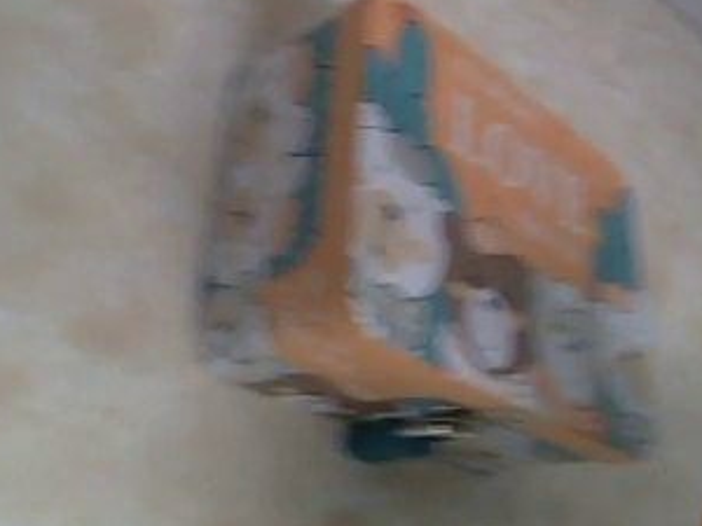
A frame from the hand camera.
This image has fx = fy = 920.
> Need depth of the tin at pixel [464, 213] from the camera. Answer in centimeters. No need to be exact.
31 cm
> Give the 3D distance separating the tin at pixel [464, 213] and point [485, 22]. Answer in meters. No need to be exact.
0.24 m
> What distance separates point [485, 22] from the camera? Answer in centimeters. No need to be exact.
51 cm
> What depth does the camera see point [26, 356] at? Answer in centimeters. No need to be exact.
26 cm
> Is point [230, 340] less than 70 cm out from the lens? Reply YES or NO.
YES
